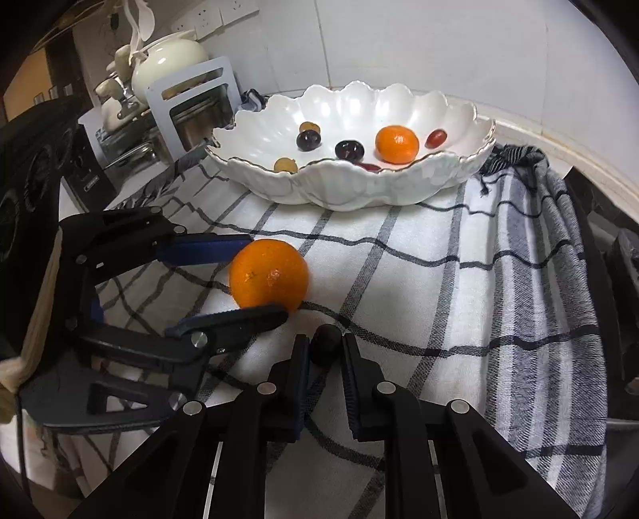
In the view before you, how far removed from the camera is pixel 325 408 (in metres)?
0.110

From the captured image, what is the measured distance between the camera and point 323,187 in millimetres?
137

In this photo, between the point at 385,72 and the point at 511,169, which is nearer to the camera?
the point at 511,169

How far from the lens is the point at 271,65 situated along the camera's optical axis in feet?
1.027

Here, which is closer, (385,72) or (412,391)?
(412,391)

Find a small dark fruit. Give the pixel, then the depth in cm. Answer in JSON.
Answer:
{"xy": [326, 344], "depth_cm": 11.5}

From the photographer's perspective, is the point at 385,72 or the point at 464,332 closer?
the point at 464,332

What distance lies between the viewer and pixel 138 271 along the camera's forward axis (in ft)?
0.642

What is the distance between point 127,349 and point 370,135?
0.317 metres

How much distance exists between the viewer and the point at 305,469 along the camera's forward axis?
0.298 feet

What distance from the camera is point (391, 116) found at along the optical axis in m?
0.272

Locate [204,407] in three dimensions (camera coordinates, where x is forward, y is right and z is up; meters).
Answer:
(0.066, -0.039, -0.044)

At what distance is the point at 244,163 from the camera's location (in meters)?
0.133

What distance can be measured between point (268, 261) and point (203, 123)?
387mm

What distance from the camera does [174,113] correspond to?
0.915ft

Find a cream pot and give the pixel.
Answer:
(172,68)

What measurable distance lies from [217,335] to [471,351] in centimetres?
12.7

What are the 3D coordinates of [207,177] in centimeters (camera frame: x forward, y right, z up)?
(28.9, -15.6, 13.2)

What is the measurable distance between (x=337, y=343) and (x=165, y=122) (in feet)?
1.270
